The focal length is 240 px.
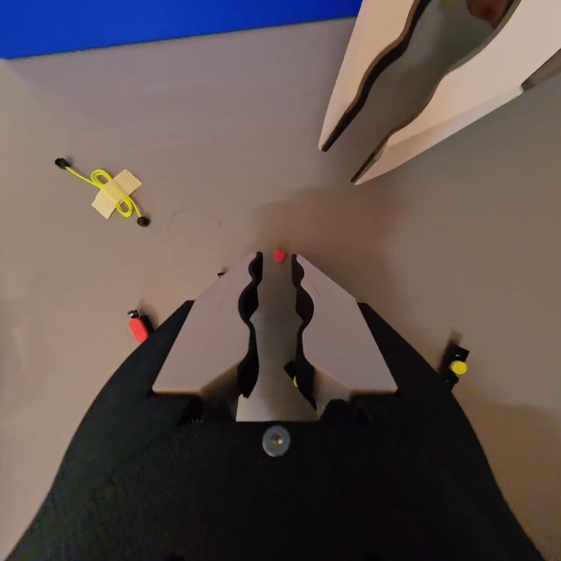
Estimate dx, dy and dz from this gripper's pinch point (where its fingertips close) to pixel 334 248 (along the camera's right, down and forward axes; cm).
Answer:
(3.7, -0.7, 0.8)

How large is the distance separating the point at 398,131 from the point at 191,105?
0.143 meters

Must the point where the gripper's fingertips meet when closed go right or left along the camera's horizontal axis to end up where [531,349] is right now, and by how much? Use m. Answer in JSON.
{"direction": "right", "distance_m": 0.167}

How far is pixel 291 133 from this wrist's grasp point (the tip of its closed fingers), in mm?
89

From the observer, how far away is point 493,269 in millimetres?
159

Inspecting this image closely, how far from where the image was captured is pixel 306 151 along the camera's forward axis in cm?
16.3

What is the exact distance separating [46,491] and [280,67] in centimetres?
32.8

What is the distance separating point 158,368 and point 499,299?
0.204 meters

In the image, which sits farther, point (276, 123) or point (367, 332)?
point (276, 123)

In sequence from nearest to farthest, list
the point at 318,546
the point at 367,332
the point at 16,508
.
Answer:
the point at 318,546, the point at 367,332, the point at 16,508

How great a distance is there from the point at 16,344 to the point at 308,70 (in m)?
0.275

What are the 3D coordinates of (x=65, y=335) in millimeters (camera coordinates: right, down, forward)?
(-146, 37, 159)

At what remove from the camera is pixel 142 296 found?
0.160 metres

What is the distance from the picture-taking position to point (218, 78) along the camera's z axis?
0.165 m

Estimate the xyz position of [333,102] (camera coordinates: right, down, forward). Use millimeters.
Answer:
(25, -85, 112)

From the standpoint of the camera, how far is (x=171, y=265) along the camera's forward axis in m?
0.161

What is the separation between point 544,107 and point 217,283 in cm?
25.0

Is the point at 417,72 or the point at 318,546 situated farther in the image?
the point at 417,72

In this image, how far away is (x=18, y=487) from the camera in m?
0.155

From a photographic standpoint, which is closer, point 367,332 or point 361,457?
point 361,457

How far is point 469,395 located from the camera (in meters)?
0.155

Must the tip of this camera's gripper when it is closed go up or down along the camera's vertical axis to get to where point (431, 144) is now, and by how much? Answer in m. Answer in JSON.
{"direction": "up", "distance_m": 0.045}

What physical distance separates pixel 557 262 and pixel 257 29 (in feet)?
0.858

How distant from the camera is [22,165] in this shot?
6.43 inches

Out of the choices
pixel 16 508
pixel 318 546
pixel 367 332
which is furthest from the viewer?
pixel 16 508

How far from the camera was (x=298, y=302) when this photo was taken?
4.35 inches

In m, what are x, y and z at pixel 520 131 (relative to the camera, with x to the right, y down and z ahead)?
(0.165, -0.103, 0.162)
